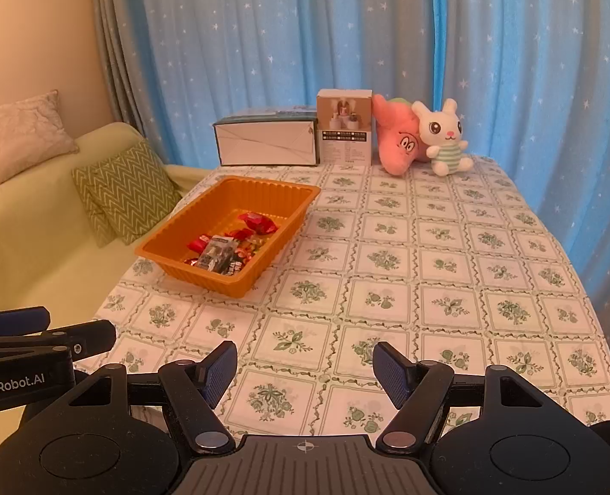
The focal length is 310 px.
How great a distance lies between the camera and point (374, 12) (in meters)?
0.761

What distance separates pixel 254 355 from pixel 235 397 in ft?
0.201

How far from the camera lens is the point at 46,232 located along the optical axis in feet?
3.355

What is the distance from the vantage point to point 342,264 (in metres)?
0.493

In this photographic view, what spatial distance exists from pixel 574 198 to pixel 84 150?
75.22 inches

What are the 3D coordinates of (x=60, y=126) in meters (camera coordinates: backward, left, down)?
(-1.047, 1.090, -0.572)

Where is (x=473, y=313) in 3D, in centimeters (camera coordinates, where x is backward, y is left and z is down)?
(-38.7, -23.0, 8.7)

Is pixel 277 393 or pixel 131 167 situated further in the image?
pixel 131 167

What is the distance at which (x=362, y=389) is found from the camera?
0.320 meters

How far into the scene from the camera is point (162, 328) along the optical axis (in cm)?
40.9

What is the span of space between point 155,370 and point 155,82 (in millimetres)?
1454

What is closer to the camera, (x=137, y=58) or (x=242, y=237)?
(x=242, y=237)

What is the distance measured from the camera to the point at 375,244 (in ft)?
1.716

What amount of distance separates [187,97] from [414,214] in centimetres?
119.3

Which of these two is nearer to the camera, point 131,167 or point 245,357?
point 245,357

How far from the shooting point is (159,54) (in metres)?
1.156

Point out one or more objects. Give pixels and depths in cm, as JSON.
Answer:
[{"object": "orange ridged tray", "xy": [177, 236], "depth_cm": 52.4}]

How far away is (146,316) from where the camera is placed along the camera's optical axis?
0.428 m
